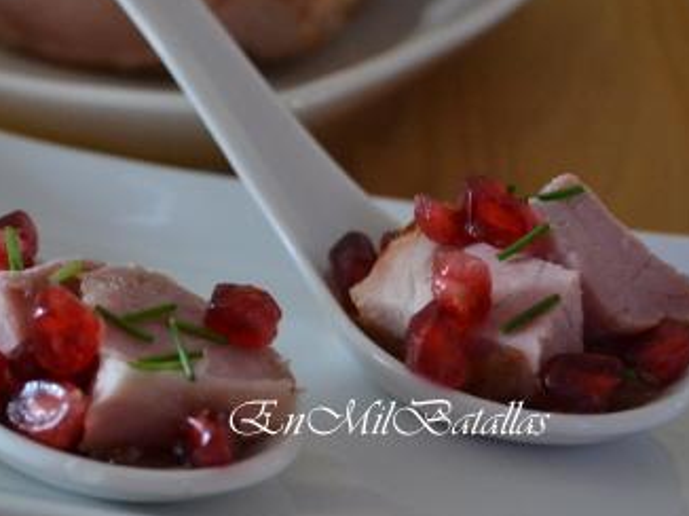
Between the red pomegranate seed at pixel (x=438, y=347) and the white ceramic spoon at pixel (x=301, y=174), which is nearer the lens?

the red pomegranate seed

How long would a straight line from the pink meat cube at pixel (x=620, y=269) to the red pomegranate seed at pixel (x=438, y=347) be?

3.1 centimeters

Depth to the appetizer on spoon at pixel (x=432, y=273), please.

32.8 centimeters

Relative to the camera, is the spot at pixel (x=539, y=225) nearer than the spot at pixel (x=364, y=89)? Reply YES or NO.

YES

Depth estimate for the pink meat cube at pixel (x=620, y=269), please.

33.4 centimeters

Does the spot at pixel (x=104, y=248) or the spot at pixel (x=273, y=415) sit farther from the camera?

the spot at pixel (x=104, y=248)

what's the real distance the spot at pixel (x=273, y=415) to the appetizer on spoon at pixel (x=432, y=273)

3.6 centimeters

